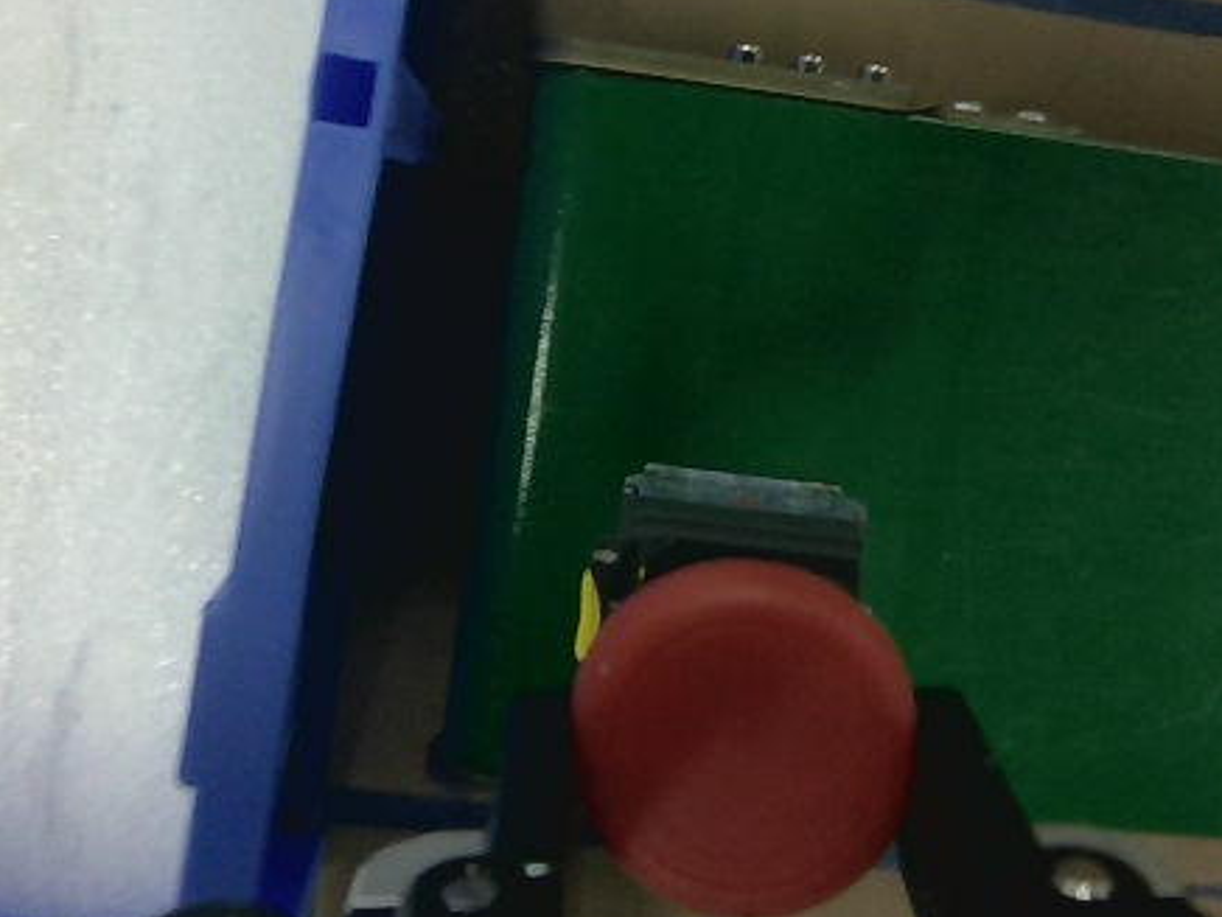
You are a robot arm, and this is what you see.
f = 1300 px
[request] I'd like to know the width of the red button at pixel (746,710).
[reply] Around 1.5 inches.
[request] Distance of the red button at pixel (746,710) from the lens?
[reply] Around 5.7 inches.
